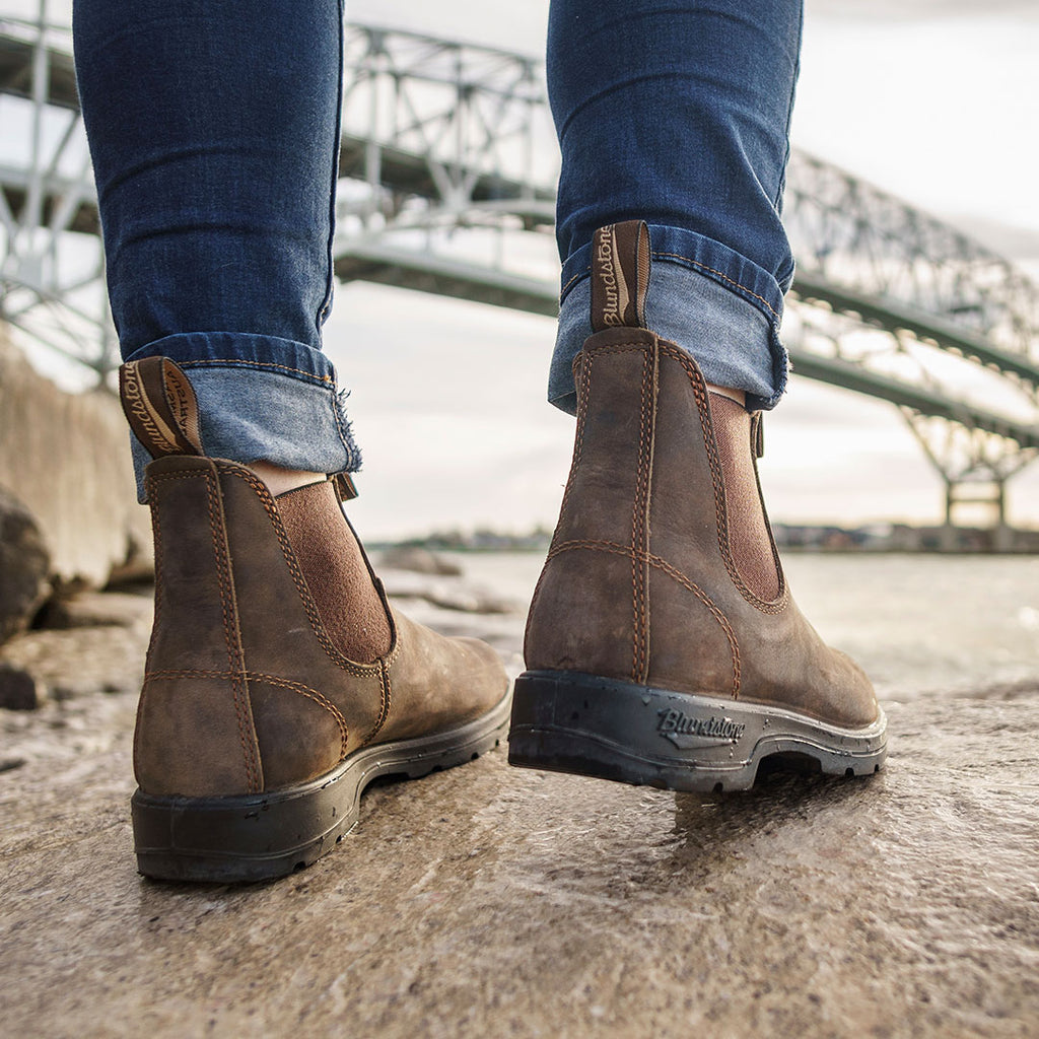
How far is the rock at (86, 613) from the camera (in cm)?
270.7
